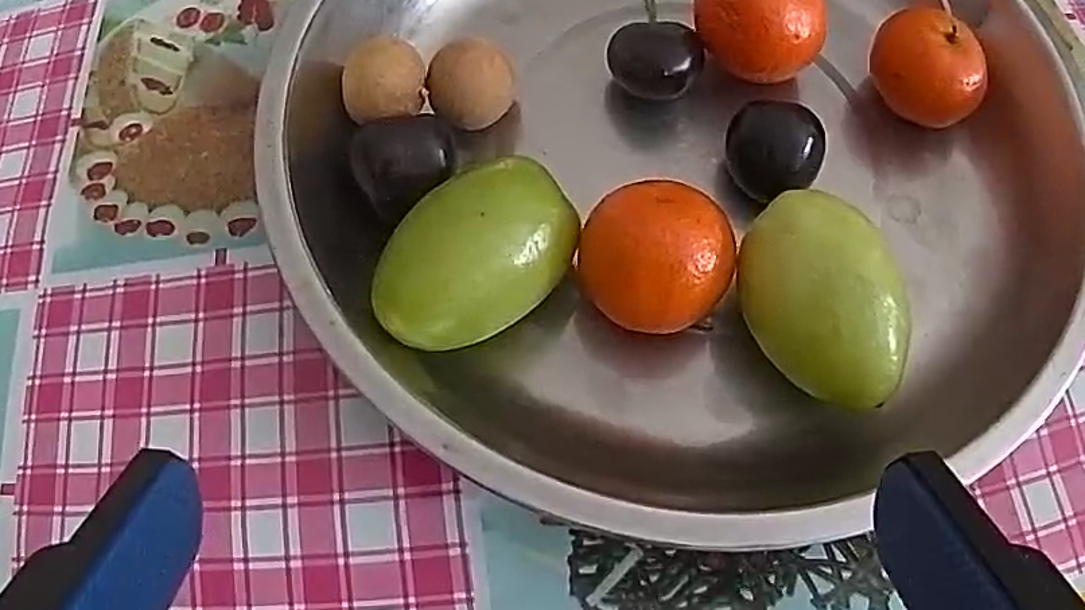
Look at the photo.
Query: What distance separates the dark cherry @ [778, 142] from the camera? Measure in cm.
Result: Approximately 21 centimetres.
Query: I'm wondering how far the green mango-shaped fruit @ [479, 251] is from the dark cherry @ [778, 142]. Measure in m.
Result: It comes to 0.09 metres.
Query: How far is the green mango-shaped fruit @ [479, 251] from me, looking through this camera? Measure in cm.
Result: It's 19 centimetres away.
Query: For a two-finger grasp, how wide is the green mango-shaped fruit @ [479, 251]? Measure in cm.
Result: 4 centimetres
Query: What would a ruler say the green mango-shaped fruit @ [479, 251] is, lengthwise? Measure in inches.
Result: 2 inches, roughly.
